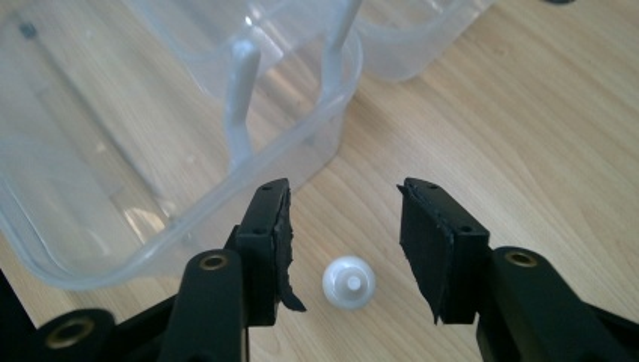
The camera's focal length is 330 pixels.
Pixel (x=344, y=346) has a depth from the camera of 22.2 cm.
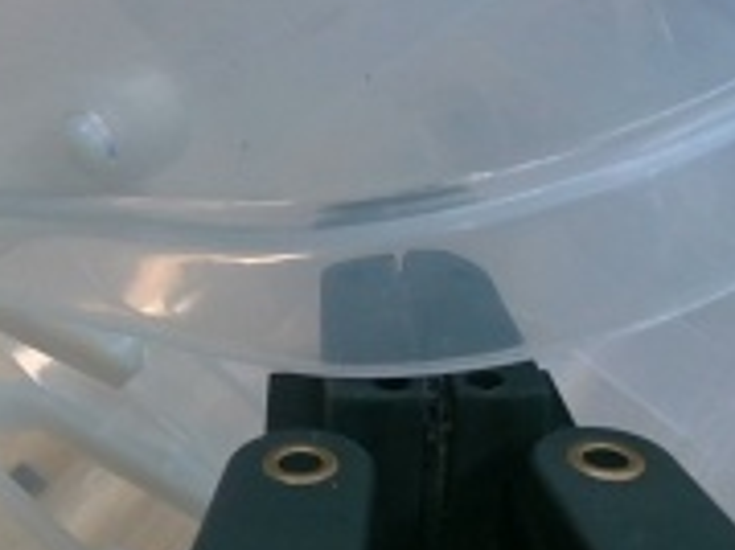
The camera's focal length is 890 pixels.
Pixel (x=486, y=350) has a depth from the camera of 9.9 cm.
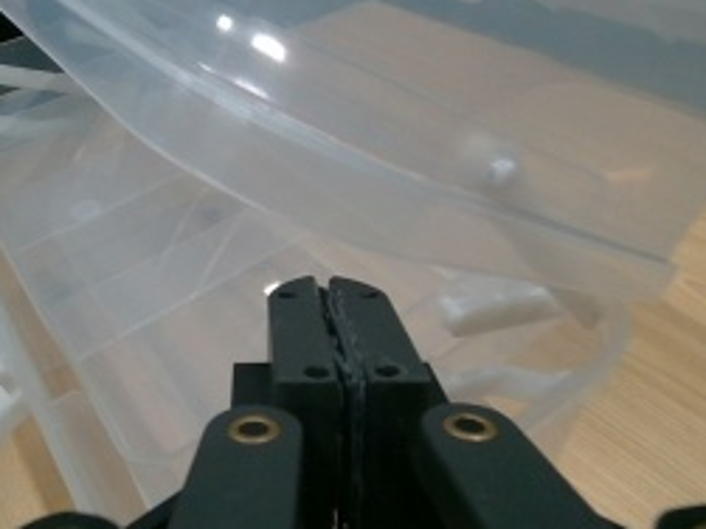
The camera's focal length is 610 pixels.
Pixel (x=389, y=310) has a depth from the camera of 10.2 cm.
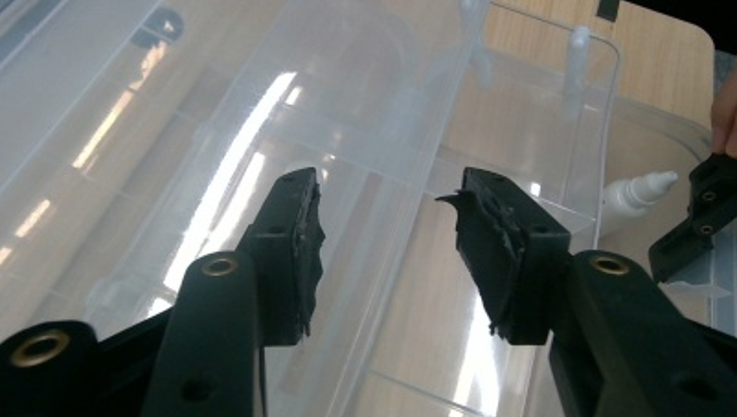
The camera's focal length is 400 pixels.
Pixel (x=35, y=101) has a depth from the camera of 31.5 cm.
